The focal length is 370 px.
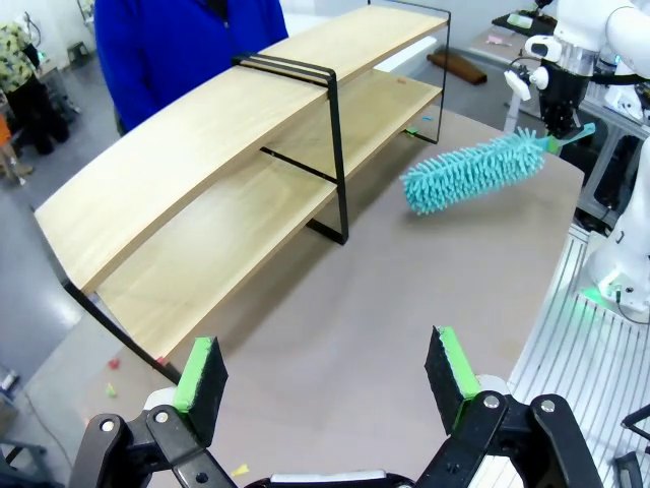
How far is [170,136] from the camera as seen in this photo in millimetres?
439

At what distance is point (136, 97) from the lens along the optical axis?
0.729 m

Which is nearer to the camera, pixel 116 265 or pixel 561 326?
pixel 116 265

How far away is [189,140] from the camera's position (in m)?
0.427

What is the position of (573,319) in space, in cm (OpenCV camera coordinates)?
(59.0, 16.7, 72.7)

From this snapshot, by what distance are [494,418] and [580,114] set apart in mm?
2663

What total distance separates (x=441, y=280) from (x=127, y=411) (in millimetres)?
626

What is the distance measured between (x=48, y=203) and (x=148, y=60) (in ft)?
1.593

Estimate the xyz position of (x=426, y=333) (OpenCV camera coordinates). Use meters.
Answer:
(0.173, 0.145, 0.606)

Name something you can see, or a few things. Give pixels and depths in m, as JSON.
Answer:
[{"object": "shelves", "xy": [235, 132], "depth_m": 0.427}]

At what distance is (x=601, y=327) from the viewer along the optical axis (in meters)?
0.700

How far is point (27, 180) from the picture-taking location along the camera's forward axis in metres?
2.485

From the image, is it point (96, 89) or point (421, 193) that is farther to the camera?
point (96, 89)

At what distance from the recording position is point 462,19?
272.2 centimetres

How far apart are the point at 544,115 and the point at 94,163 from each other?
0.745 m

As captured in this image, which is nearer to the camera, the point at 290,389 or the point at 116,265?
the point at 116,265

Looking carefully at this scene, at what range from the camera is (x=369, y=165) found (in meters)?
0.879

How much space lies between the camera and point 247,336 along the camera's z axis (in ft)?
2.069
